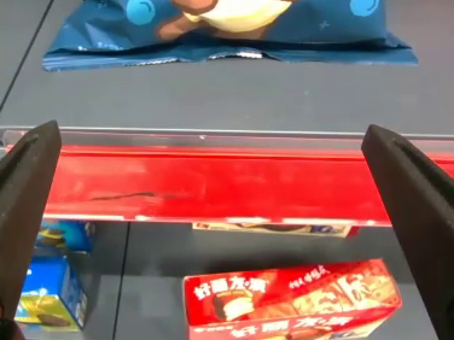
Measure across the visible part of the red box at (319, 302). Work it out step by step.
True size ≈ 23.3 cm
Endpoints: (186, 316), (400, 295)
Size in the image = sqrt((400 - 186)^2 + (316 - 295)^2) = 215 px
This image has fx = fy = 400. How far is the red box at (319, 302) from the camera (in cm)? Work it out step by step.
Distance = focal length * true size / size in the image = 400 * 23.3 / 215 = 43.3 cm
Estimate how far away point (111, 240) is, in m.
0.54
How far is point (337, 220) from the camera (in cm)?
20.4
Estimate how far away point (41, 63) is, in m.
0.22
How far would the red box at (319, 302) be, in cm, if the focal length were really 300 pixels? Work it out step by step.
Distance = focal length * true size / size in the image = 300 * 23.3 / 215 = 32.5 cm
